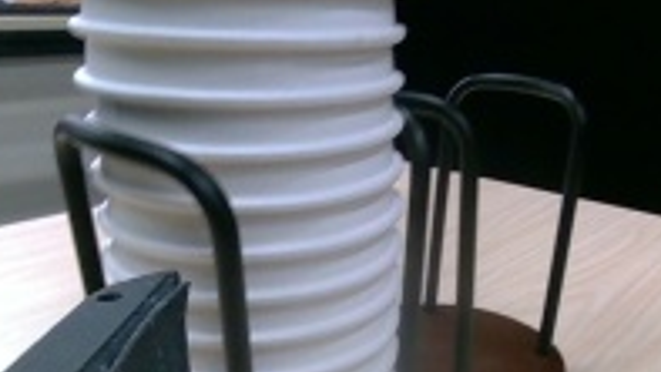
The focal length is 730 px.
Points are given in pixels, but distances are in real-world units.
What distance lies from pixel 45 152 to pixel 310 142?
5.020ft

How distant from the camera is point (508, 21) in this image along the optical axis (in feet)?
4.264

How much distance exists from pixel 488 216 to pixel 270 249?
15.86 inches

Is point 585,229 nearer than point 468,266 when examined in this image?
No

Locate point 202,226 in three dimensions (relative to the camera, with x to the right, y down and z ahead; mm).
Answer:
(-31, 10, 181)

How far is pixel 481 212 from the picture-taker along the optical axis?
56.6 cm

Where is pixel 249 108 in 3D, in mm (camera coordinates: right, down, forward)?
(-18, -17, 172)

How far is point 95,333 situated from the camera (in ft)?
0.270

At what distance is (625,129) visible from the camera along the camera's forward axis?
3.645 ft

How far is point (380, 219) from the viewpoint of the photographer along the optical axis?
7.92 inches

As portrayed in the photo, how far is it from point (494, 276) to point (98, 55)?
0.314 m

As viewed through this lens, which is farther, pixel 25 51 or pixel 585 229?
pixel 25 51

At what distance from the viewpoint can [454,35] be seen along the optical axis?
1425mm

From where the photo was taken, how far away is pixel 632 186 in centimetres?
111.5

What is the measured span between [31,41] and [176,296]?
1.432 metres

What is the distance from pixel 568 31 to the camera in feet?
3.892

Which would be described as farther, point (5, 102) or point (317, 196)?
point (5, 102)

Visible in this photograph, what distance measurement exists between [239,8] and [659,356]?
27.7 centimetres

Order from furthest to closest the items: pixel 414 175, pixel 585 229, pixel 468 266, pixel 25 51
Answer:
pixel 25 51
pixel 585 229
pixel 468 266
pixel 414 175

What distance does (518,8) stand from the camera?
127.4 centimetres

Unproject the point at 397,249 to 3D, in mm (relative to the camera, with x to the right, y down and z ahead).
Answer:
(20, 19, 214)

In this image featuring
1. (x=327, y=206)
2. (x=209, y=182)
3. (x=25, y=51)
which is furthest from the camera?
(x=25, y=51)

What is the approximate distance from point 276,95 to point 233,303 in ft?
0.161
